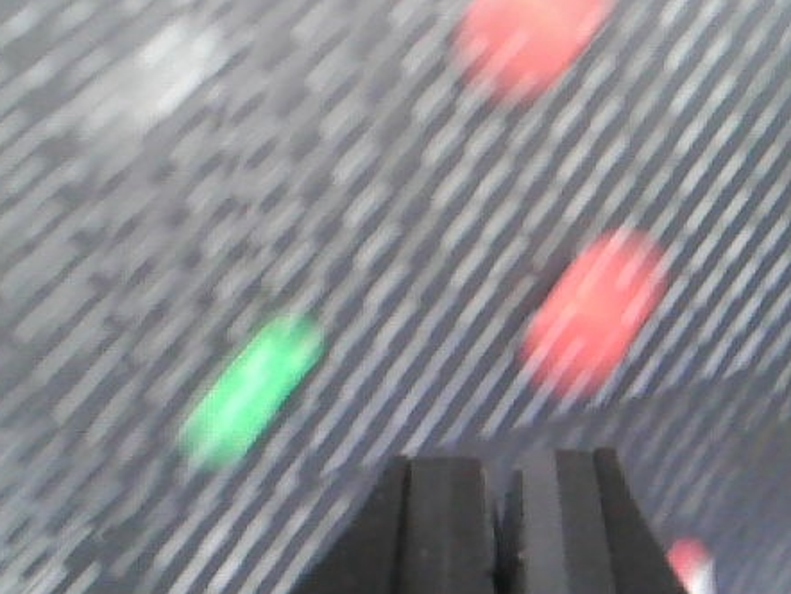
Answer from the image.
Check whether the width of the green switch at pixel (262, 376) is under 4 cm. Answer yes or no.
Yes.
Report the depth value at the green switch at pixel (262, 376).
33.4 cm.
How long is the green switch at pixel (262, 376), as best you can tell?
6.9 cm.
